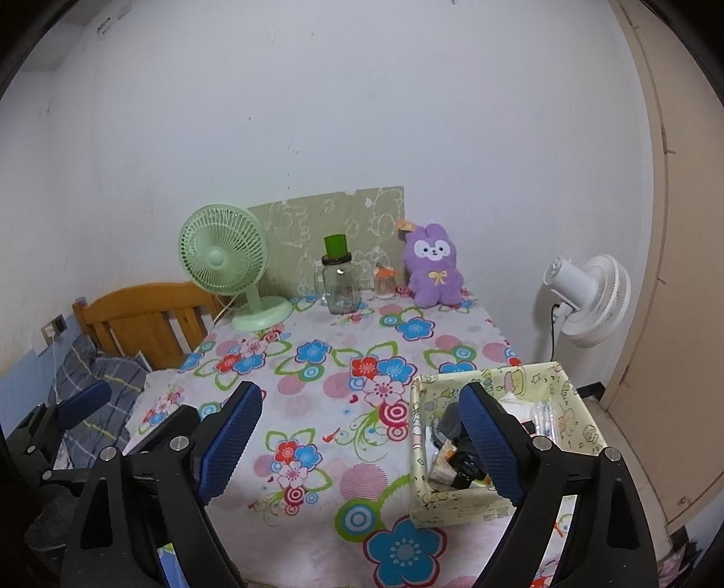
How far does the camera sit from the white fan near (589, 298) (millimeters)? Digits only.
577
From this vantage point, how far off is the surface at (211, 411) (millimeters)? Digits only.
408
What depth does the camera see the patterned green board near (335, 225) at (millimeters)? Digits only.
723
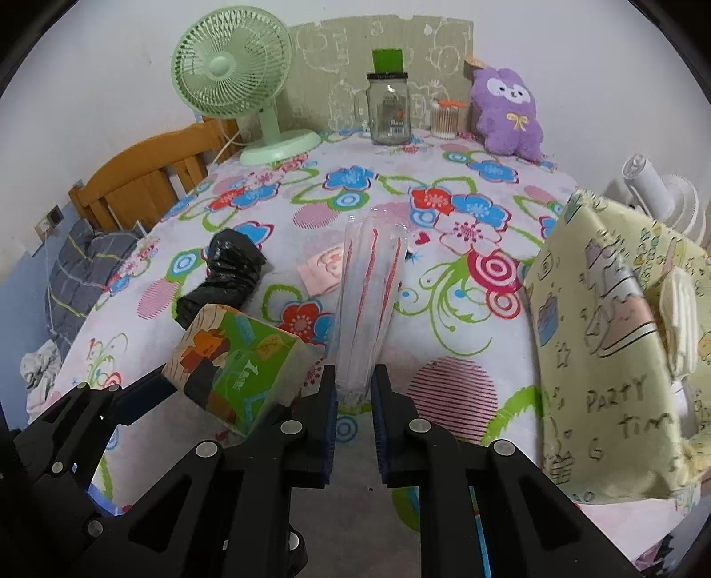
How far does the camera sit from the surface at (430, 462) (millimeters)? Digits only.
61
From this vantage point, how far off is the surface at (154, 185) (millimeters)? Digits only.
638
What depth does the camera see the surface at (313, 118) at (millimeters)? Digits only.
517
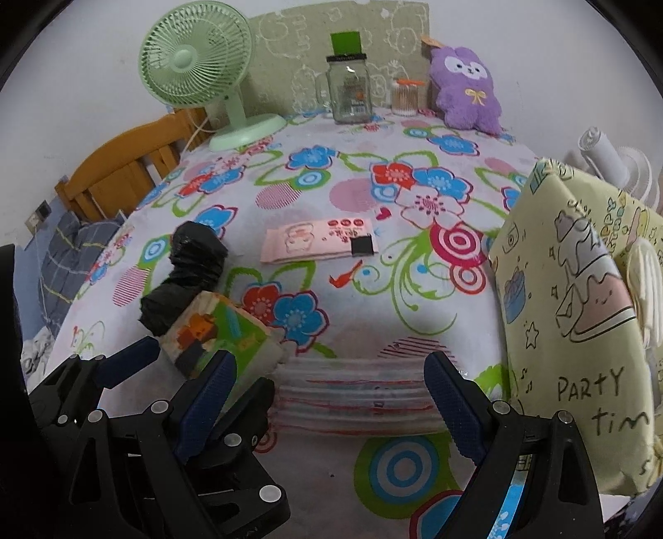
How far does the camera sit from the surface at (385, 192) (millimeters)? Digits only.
244
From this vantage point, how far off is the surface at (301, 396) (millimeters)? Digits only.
131
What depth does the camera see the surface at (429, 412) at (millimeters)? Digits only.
116
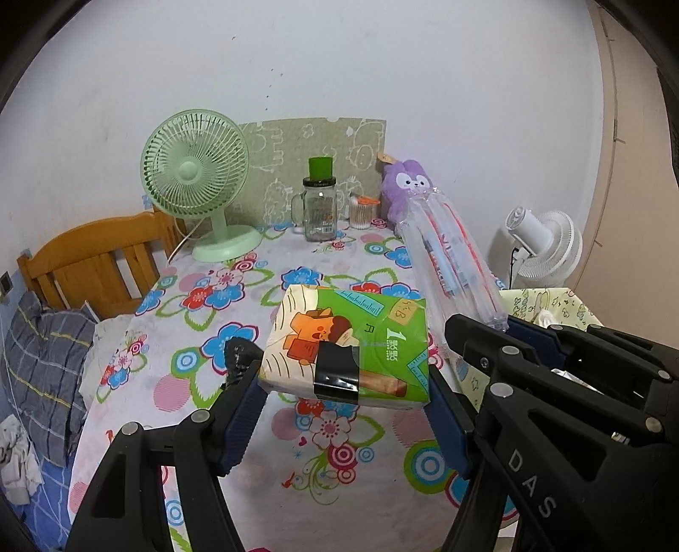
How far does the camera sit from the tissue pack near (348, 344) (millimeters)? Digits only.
109
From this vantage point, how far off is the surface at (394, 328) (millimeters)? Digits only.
112
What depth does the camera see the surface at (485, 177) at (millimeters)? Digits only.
678
